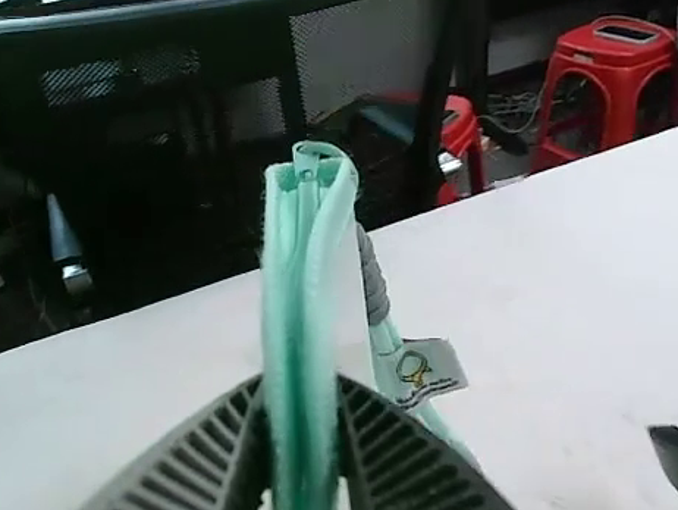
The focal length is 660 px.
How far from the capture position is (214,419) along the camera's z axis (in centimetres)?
10.9

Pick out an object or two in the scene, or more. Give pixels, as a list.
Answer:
- pouch (304, 230)

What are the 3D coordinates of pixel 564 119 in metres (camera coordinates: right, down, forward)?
(0.623, -0.373, 1.844)

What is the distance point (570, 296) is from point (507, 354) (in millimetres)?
71

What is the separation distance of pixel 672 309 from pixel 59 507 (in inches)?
15.55

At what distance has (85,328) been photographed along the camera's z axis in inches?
20.05

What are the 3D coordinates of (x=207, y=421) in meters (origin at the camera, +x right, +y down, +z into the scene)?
(-0.022, 0.027, 0.109)

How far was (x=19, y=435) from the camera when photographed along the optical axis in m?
0.431

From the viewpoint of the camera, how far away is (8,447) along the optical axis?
0.424m

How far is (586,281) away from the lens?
46.8 centimetres

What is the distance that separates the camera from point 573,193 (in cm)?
56.4

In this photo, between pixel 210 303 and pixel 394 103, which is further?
pixel 394 103

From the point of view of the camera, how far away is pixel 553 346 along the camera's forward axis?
1.389 ft

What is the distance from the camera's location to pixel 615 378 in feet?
1.288

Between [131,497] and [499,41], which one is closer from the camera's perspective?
[131,497]

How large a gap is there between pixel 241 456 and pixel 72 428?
368 mm

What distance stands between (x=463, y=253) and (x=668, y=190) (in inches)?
7.10

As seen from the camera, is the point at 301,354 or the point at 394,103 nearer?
the point at 301,354
